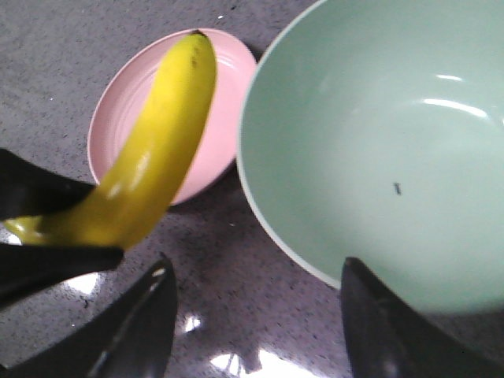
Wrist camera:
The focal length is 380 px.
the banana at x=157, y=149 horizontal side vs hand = Left.
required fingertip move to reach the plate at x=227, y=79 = Left by 2.3 cm, up by 3.0 cm, forward by 29.6 cm.
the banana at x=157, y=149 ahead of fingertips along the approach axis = 11.3 cm.
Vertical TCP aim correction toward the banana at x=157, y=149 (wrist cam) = Up.
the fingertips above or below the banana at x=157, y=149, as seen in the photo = Below.
